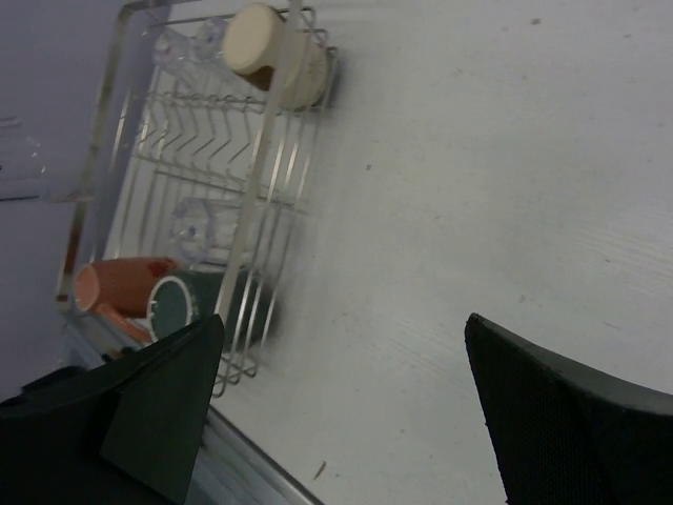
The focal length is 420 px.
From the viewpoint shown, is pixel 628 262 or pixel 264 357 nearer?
pixel 628 262

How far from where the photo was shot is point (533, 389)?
9.4 cm

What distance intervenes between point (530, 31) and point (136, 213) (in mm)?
587

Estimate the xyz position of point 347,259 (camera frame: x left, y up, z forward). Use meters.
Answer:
(-0.003, 0.000, 0.425)

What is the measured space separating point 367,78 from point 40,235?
0.57m

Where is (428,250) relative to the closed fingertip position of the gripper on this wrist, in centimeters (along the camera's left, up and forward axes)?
(-7.8, 2.5, 22.9)

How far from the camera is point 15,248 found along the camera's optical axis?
62.7 cm

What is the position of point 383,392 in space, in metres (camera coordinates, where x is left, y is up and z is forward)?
(-0.036, -0.127, 0.392)

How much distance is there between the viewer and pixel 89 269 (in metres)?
0.46

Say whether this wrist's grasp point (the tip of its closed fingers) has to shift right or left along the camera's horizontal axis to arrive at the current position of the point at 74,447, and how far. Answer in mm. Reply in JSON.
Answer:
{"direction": "left", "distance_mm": 43}

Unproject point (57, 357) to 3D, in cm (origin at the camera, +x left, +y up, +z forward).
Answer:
(52.0, -17.7, 73.8)

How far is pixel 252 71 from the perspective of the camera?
378 mm

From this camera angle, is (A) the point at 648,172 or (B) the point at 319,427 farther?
(B) the point at 319,427

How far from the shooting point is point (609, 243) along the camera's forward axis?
301 millimetres

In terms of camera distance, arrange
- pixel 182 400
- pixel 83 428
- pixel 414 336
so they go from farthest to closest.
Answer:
pixel 414 336 > pixel 182 400 > pixel 83 428

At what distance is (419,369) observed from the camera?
0.37 meters

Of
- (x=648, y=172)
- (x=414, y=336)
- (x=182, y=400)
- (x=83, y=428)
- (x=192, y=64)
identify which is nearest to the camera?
(x=83, y=428)

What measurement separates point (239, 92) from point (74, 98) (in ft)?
0.93

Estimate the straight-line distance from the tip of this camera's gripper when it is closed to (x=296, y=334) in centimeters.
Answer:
31.6

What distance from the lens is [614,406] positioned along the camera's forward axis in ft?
0.22

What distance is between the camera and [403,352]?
384mm

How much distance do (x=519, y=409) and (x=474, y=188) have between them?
0.28m

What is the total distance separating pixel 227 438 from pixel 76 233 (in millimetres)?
329

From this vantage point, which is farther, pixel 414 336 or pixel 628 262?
pixel 414 336

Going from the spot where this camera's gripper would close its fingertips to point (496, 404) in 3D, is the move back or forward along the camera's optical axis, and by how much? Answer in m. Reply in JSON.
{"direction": "back", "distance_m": 0.032}

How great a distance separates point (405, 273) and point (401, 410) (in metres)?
0.13

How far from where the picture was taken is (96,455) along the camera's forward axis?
74 millimetres
